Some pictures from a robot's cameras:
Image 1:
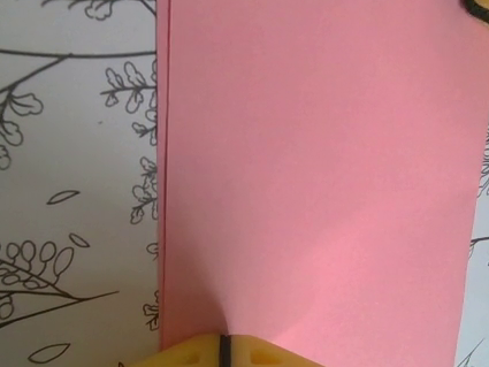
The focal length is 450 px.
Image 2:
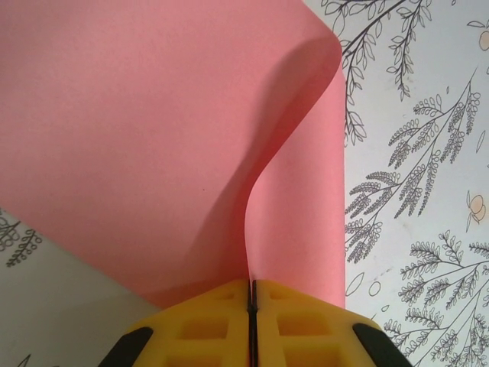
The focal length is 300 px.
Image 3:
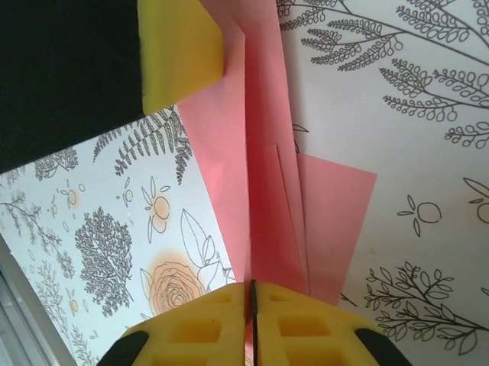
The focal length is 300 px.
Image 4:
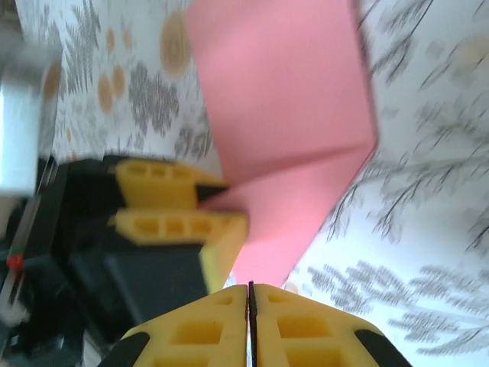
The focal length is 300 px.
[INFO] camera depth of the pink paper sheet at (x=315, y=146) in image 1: 9.5 cm
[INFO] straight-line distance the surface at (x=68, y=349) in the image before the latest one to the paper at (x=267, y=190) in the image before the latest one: 20.0 cm
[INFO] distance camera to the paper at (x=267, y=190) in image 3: 10.3 cm
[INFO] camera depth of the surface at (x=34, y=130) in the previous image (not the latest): 5.6 cm
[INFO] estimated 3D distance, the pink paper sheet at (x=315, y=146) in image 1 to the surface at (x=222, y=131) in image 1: 2.3 cm
